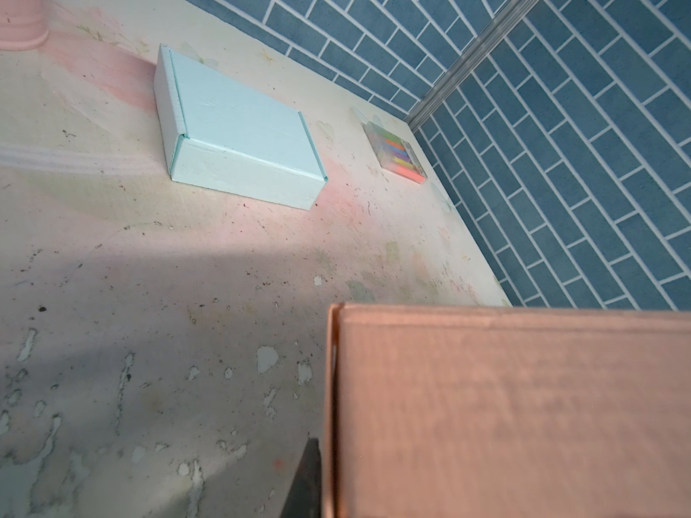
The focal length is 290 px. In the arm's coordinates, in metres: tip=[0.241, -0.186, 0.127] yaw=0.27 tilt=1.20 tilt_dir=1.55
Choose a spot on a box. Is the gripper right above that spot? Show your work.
Box: at (241, 148)
Going straight down, the gripper lands at: (202, 482)
Offset right in the image ≈ -0.040 m (as if seen from straight overhead; perspective puts the point's pixel right of the landing spot)
Offset up in the image ≈ 0.228 m
Image right, in the arm's axes = (cos(yaw), sin(yaw)) = (cos(0.27), sin(0.27)) = (0.964, 0.267)
Image up, in the arm's axes = (-sin(yaw), cos(yaw)) = (-0.267, 0.964)
Move = offset right · image right + offset up · image up = -0.040 · (0.964, 0.267) + 0.228 · (-0.267, 0.964) = (-0.099, 0.209) m
Goal = tip + move = (0.241, -0.186) + (-0.099, 0.209) = (0.142, 0.023) m
Distance to move = √((-0.099)² + 0.209²) = 0.231 m
Lined up (within 0.02 m)? 0.231 ≥ 0.02, so no
